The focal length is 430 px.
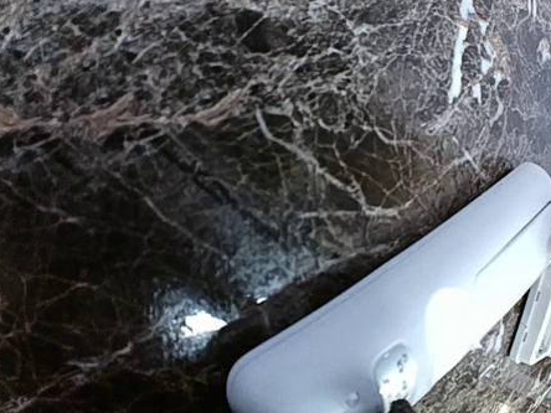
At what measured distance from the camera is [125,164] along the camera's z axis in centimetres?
7.3

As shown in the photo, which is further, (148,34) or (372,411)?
(372,411)

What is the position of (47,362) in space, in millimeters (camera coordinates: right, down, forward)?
(-44, 30, 71)

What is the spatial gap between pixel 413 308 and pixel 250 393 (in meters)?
0.04

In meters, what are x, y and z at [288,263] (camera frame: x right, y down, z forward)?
(0.003, 0.013, 0.097)

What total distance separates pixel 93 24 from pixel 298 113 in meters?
0.05

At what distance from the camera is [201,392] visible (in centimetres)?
9.2

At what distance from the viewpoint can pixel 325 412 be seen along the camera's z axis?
0.281ft

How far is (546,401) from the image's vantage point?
0.28 meters

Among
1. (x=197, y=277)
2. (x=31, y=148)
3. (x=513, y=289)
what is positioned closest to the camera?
(x=31, y=148)

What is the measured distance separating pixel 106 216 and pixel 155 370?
1.39 inches

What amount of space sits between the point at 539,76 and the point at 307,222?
13.1cm

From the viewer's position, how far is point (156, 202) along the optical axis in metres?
0.08

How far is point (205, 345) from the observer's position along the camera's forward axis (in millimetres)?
90

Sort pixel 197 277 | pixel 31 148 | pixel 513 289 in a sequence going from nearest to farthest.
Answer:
pixel 31 148 → pixel 197 277 → pixel 513 289

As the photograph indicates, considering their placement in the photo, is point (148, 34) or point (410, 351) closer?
point (148, 34)

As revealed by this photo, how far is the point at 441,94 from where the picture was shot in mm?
116

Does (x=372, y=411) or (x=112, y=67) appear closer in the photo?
(x=112, y=67)

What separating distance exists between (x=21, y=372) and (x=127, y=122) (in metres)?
0.05

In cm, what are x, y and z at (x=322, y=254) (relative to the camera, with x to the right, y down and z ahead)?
(1.1, 1.2, 10.3)

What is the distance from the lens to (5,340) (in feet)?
0.22

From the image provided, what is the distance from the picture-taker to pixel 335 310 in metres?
0.10

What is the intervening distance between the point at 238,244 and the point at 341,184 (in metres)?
0.03
